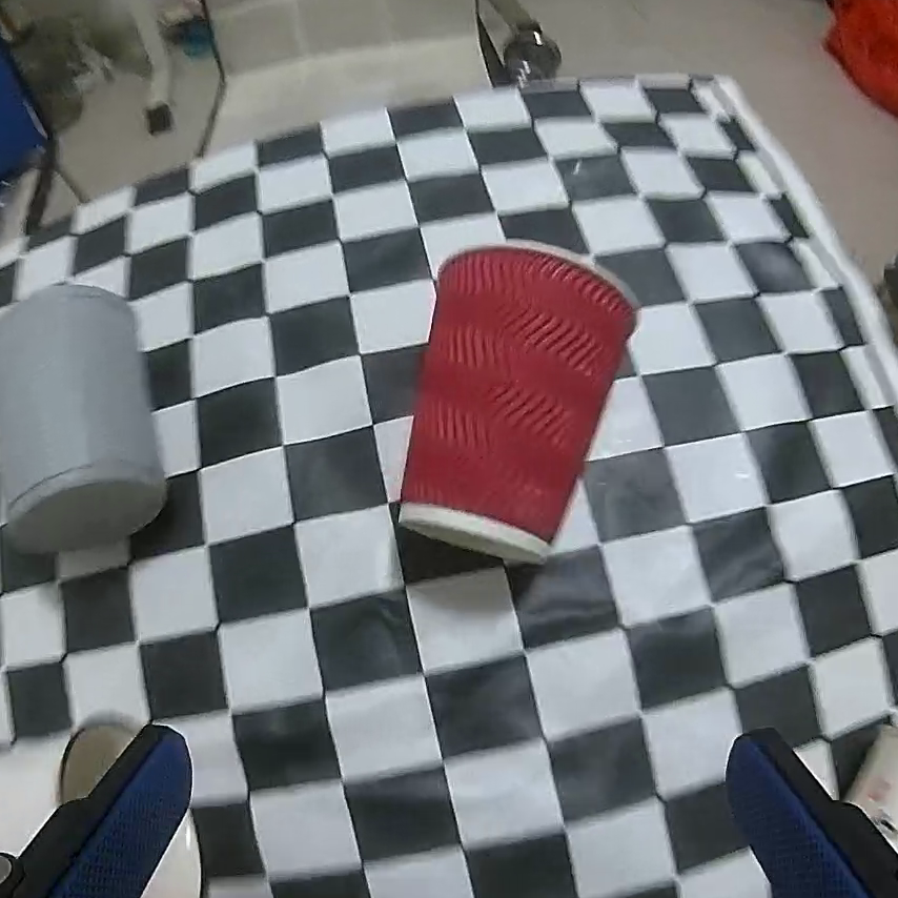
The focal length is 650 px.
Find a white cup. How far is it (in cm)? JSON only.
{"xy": [3, 798], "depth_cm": 18.1}
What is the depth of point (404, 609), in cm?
28.3
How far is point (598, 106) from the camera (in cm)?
35.7
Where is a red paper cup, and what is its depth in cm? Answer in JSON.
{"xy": [529, 333], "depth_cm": 22.9}
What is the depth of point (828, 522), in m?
0.29
